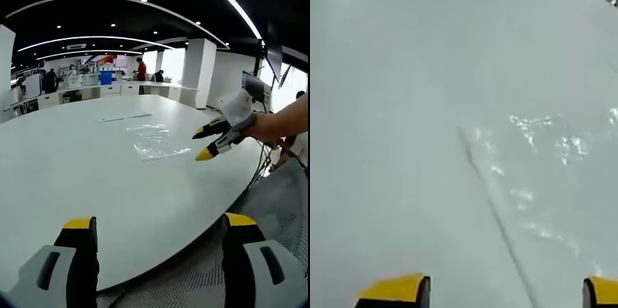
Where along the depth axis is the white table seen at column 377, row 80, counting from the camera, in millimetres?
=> 256
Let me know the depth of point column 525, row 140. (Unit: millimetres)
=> 243
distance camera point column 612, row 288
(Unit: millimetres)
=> 77
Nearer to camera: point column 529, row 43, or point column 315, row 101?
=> point column 315, row 101
